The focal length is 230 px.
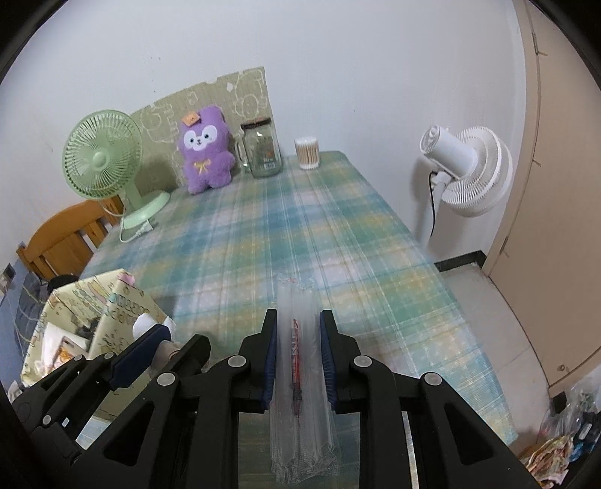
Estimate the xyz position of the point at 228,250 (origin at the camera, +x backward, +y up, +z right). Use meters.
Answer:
(-0.346, 0.014, -0.108)

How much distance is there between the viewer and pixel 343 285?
0.867 ft

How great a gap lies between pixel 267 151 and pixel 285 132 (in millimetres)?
129

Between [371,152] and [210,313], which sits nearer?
[210,313]

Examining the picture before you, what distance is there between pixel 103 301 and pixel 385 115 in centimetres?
77.3

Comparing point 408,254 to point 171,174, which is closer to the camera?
point 408,254

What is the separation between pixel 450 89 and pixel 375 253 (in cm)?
69.7

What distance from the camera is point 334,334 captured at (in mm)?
97

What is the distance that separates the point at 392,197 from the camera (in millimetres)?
750

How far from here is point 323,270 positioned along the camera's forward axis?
11.29 inches

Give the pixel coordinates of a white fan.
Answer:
(470,171)

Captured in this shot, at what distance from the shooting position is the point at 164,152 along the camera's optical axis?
54.0cm

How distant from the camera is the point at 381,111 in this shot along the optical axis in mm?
545

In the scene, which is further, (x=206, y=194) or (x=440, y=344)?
(x=206, y=194)

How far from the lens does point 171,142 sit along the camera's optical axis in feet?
1.726

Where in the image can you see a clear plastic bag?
[301, 380]

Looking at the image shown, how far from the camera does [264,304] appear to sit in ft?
0.859

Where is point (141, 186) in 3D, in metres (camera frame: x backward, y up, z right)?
(-0.587, 0.235, -0.504)

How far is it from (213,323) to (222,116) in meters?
0.522
